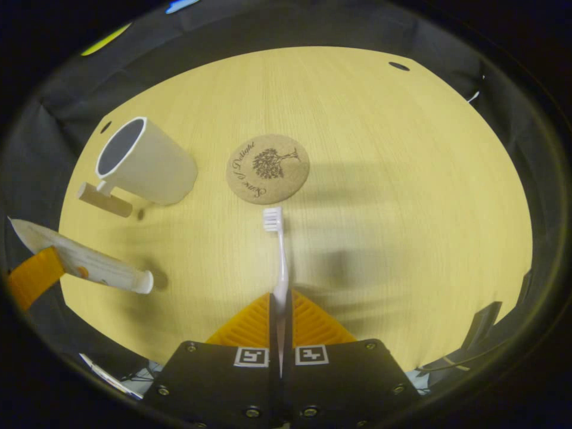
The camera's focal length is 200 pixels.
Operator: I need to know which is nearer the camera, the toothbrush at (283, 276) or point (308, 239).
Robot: toothbrush at (283, 276)
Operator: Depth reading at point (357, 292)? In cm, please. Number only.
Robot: 15.0
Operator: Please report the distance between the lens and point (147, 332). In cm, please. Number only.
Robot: 15.6
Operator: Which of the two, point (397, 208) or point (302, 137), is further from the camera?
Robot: point (302, 137)
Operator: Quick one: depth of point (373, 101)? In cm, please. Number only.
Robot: 21.8
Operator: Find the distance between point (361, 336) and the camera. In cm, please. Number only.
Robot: 13.5
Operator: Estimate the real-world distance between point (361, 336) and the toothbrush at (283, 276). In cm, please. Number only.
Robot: 10.4
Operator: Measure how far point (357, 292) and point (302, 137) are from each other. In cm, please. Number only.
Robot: 19.6
